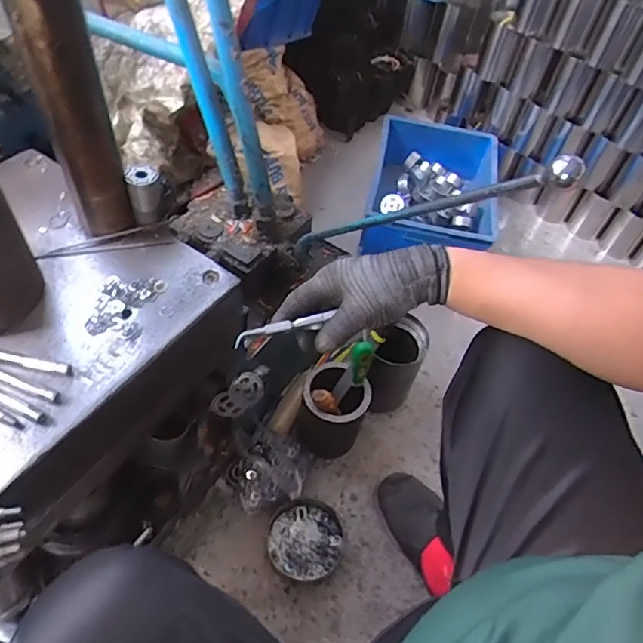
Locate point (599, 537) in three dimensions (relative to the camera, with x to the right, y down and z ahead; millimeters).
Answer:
(247, 192, 478)

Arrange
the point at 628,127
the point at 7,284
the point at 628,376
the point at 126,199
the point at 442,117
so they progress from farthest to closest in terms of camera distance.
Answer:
the point at 442,117 → the point at 628,127 → the point at 126,199 → the point at 7,284 → the point at 628,376

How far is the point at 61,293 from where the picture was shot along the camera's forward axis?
59.8cm

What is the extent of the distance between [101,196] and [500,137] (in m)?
1.113

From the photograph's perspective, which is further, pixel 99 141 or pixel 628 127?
pixel 628 127

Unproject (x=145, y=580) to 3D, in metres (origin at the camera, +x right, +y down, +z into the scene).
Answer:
(-0.132, 0.195, 0.404)

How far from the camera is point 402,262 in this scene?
0.502m

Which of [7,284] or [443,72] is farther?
[443,72]

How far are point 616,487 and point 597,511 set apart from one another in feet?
0.090

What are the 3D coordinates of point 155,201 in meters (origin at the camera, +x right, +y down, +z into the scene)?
(-0.200, -0.146, 0.650)

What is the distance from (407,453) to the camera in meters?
0.996

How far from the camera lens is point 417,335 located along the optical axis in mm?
965

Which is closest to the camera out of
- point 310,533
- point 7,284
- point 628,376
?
point 628,376

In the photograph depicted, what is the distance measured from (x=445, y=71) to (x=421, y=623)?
151.5cm

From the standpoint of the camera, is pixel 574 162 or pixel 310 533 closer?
pixel 574 162

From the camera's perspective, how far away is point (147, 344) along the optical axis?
570 mm

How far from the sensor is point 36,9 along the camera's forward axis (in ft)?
1.478

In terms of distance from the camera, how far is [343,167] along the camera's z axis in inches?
56.91

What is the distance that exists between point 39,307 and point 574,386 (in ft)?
1.803

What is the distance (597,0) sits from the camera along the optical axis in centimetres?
107.0

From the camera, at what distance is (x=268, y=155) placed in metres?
1.205

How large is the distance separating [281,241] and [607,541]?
0.559m

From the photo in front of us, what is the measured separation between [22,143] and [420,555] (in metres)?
0.896
